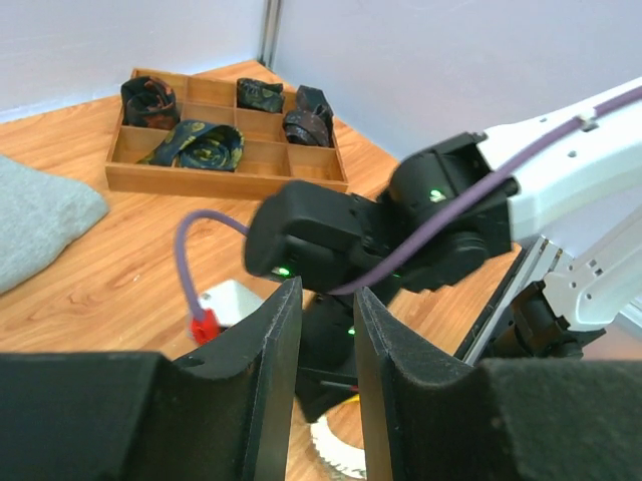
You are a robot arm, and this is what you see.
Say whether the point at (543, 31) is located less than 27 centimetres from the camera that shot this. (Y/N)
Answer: N
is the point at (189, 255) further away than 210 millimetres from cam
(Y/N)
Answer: Y
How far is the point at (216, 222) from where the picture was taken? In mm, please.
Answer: 561 millimetres
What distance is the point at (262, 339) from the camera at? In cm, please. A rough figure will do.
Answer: 9 centimetres
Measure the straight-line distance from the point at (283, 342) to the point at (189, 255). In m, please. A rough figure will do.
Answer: 0.45 metres
